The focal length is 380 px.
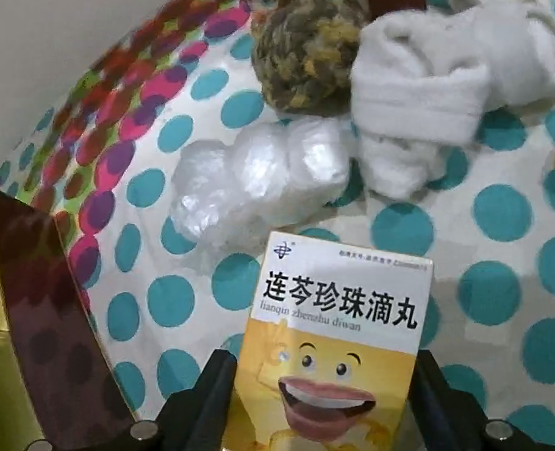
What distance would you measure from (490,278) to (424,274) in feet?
0.141

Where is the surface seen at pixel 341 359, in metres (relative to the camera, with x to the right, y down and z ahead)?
(0.017, 0.037, 0.098)

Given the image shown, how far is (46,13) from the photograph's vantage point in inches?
8.51

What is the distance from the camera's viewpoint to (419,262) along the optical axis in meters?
0.100

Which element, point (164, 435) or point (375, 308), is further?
point (375, 308)

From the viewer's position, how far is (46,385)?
12.0 centimetres

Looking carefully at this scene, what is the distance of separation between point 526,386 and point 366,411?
65mm

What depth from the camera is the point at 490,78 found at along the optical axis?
106 millimetres

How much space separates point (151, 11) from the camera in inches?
10.52

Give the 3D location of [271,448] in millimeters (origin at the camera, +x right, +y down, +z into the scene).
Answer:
(-3, 64, 95)

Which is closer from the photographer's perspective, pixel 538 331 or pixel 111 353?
pixel 538 331

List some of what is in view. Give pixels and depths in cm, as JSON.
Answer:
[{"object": "yarn ball", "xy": [306, 61], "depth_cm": 13.5}, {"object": "dotted tablecloth", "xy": [541, 311], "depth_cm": 10.9}]

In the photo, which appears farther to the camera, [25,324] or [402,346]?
[25,324]

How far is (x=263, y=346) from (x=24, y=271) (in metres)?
0.135

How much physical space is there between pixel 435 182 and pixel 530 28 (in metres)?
0.075

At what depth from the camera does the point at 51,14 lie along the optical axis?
0.220m

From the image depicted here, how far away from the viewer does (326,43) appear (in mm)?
129

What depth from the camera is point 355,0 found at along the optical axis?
0.602ft
